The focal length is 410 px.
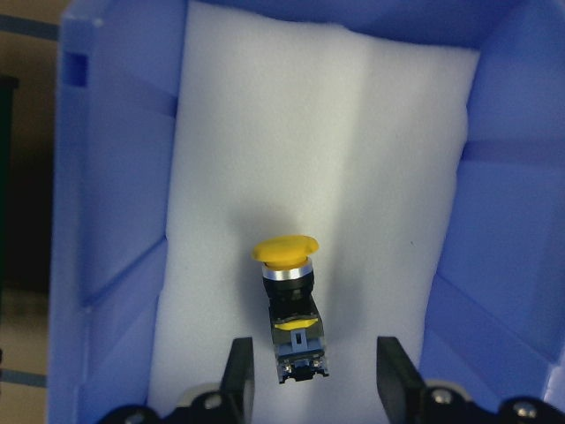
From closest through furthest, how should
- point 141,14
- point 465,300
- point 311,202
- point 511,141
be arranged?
1. point 141,14
2. point 511,141
3. point 465,300
4. point 311,202

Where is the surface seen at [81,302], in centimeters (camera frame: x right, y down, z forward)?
(-7.3, 3.2, 14.7)

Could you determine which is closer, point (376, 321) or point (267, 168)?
point (267, 168)

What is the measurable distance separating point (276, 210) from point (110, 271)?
0.109 metres

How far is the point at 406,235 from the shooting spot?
0.258m

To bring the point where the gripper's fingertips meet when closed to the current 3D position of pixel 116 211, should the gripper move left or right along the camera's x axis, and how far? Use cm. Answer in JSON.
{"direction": "left", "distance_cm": 8.1}

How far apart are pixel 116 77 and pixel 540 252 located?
186 millimetres

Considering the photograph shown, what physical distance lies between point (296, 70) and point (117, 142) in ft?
0.394

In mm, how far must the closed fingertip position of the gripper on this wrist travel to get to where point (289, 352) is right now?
68

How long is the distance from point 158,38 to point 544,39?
17.8 cm

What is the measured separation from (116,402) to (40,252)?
0.437 ft

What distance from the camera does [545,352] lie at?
0.166m

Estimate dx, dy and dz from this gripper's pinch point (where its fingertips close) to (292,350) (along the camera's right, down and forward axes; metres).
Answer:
(-0.007, 0.017, 0.064)

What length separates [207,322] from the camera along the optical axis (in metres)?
0.262

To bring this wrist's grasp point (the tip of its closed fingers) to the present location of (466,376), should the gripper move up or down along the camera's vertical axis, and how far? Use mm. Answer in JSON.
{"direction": "down", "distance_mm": 30}

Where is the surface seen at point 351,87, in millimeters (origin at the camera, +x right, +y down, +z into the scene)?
(40, -74, 241)

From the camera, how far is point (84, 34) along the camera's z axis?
0.423 feet

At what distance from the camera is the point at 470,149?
24.1cm

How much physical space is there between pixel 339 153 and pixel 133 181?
12.1 cm

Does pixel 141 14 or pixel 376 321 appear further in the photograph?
pixel 376 321

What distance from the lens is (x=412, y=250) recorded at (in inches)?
10.22

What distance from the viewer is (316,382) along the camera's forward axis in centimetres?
27.3

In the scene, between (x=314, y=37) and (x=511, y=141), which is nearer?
(x=511, y=141)

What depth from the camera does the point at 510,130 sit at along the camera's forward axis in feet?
0.677

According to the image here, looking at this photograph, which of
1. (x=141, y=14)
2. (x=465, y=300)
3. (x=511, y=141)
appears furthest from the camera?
(x=465, y=300)

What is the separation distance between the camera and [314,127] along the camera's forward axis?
24.4cm

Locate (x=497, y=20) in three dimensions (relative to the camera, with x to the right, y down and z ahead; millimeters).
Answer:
(116, -104, 221)
